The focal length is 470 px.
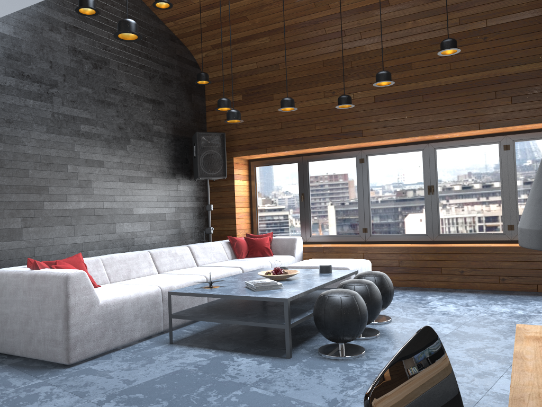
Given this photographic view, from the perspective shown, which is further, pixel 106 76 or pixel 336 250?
pixel 336 250

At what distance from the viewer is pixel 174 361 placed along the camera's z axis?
341 centimetres

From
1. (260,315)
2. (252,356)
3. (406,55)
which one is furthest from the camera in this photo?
(406,55)

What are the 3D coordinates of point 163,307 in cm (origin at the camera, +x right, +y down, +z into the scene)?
(-96, 94, 422)

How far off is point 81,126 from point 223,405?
13.4 feet

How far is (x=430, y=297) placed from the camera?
214 inches

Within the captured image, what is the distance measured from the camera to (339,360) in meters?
3.29

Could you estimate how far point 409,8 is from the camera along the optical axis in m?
5.94

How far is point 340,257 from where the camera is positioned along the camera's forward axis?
21.7ft

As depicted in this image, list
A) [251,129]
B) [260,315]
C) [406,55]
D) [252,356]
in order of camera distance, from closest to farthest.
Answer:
[252,356], [260,315], [406,55], [251,129]

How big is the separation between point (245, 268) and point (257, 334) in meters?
1.46

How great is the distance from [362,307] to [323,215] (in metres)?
3.93

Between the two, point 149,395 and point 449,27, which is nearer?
point 149,395

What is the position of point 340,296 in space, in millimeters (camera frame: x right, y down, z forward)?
(493, 671, 3353)

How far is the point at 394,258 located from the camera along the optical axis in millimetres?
6261

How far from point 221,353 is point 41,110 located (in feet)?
11.1

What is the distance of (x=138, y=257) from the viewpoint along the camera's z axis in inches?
197

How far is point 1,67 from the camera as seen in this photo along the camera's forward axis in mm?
4735

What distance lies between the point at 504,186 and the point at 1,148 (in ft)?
19.2

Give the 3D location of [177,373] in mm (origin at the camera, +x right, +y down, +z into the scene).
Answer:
(-629, 1146, 3143)

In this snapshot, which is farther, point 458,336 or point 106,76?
point 106,76

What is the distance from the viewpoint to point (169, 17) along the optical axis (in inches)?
267

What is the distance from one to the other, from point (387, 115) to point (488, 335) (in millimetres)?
3381
